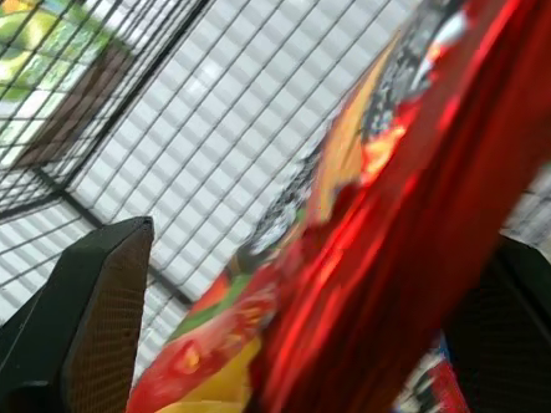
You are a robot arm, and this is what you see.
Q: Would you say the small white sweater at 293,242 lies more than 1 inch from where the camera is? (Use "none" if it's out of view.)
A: none
Q: Where in the image do you see the bag, and how far from the camera (in inches)? (Use "none" if it's out of view.)
A: 402,227, 2.5 inches
Q: depth from camera for point 256,407
[inches]
A: 2.8 inches
